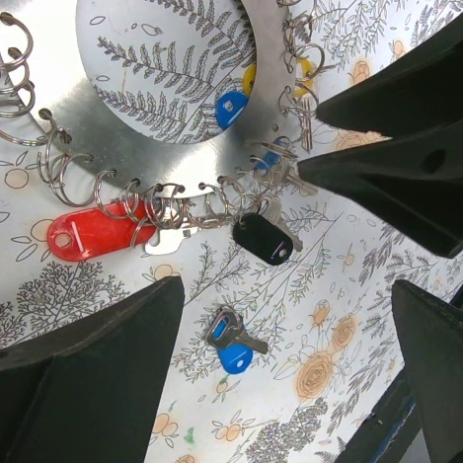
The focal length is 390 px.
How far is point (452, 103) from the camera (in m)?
0.159
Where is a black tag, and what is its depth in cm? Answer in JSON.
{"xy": [256, 234], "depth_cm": 23.6}
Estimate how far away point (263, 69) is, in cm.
21.5
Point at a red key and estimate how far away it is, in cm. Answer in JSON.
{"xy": [81, 236], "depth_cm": 17.6}
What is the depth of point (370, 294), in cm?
33.4
